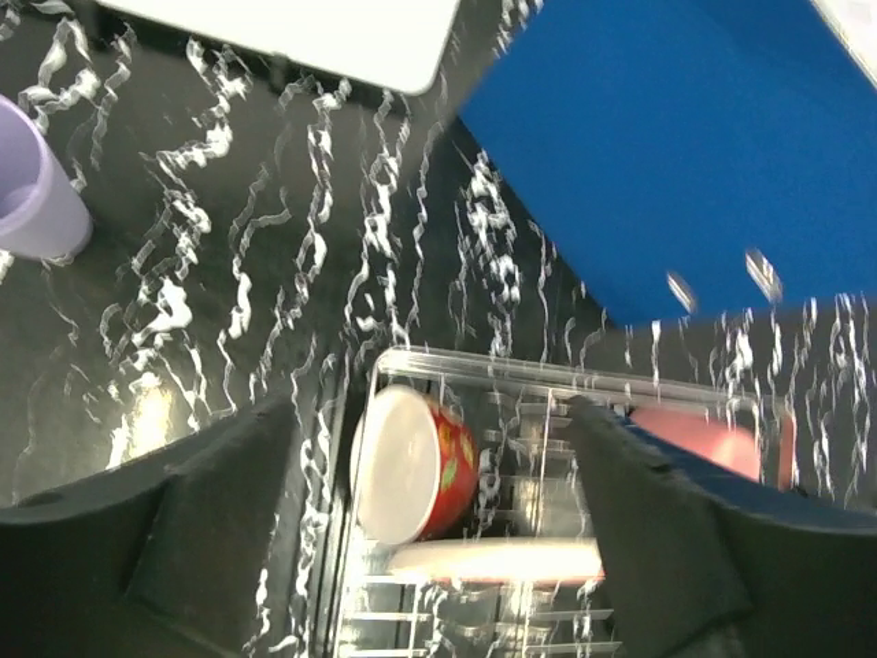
Approach-axis distance from fingertips to the lavender cup at x=44, y=215, please.

180 mm

How far must I translate sideways so my jaws align with the lavender cup at x=44, y=215?

241 mm to the left

